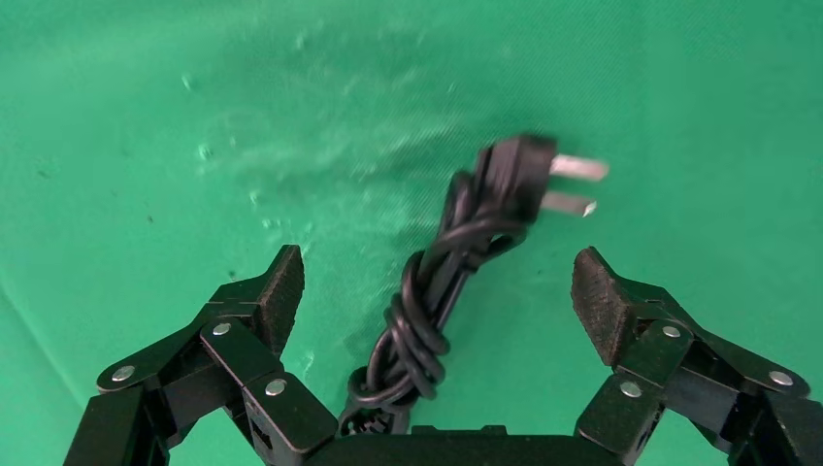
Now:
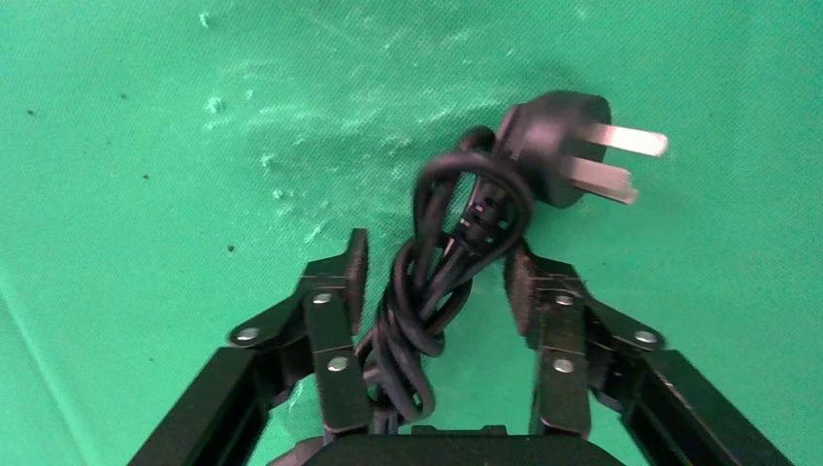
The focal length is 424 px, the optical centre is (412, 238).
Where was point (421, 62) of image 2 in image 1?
[377, 102]
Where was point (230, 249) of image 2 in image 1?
[231, 273]
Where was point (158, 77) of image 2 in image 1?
[152, 134]
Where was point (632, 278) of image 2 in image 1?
hidden
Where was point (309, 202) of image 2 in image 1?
[295, 228]
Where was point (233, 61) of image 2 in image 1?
[216, 115]
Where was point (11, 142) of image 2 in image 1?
[27, 201]
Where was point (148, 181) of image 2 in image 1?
[153, 223]
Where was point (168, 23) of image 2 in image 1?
[156, 89]
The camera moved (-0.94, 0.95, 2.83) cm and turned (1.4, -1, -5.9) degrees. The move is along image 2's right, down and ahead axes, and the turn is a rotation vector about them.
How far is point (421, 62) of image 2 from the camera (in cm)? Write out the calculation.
Match in image 1: (377, 102)
Lens distortion: small
Corrected for the turn = (377, 102) rotated by (-1.4, 1, 5.9) degrees = (398, 111)
Disparity in y = 111 - 62 = 49 px
Pixels from centre = 111 - 238 = -127 px
Depth = (focal length * move down - pixels from centre * move ahead) / disparity = (424 * 0.95 - (-127) * 2.83) / 49 = (402.8 - (-359.41)) / 49 = 762.21 / 49 = 15.6 cm
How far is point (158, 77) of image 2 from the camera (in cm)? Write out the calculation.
Match in image 1: (152, 134)
Lens distortion: small
Corrected for the turn = (152, 134) rotated by (-1.4, 1, 5.9) degrees = (175, 121)
Disparity in y = 121 - 77 = 44 px
Pixels from centre = 121 - 238 = -117 px
Depth = (focal length * move down - pixels from centre * move ahead) / disparity = (424 * 0.95 - (-117) * 2.83) / 44 = (402.8 - (-331.11)) / 44 = 733.91 / 44 = 16.7 cm
